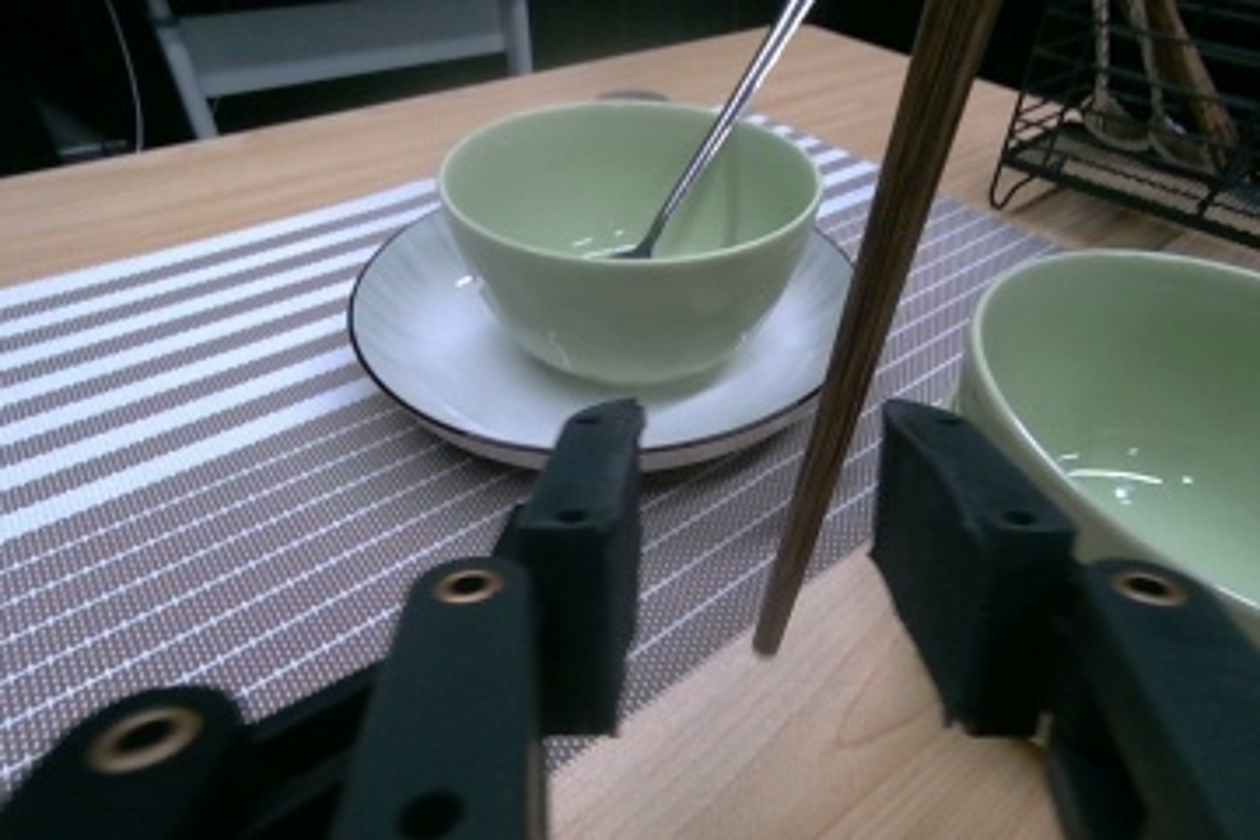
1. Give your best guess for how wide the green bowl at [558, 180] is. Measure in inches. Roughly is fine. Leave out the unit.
4
